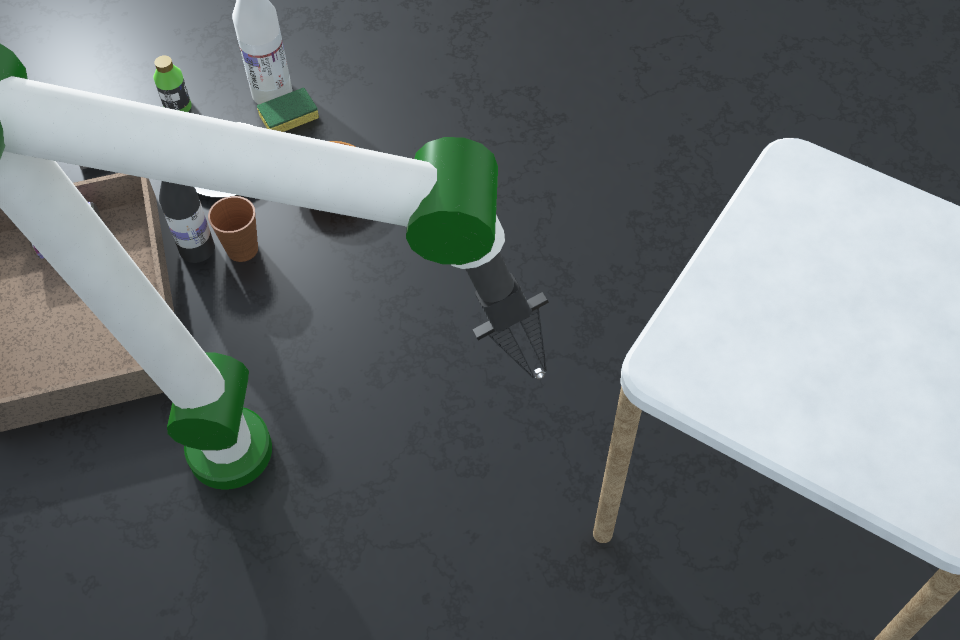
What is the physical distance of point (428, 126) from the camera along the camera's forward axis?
202.8cm

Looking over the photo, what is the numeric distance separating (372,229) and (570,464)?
0.546 metres

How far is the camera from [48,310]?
180.8 centimetres

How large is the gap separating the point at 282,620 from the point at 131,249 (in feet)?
2.330

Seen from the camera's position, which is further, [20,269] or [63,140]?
[20,269]

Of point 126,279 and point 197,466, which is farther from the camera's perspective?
point 197,466

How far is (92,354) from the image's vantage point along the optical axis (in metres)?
1.761

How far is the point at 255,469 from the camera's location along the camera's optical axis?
63.83 inches

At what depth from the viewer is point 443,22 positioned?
2.180 metres

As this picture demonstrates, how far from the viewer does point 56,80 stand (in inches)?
82.73

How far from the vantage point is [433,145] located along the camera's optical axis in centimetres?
120.9

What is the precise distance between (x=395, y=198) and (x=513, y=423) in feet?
2.016

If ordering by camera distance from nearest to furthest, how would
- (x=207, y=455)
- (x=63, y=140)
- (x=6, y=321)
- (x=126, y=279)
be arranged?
(x=63, y=140) → (x=126, y=279) → (x=207, y=455) → (x=6, y=321)

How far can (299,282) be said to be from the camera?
1839 mm

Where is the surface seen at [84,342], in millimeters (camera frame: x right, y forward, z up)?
(-630, 1774, -36)

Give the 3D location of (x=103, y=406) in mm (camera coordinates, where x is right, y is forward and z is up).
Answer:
(-579, 1711, -133)

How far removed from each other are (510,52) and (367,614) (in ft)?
3.668
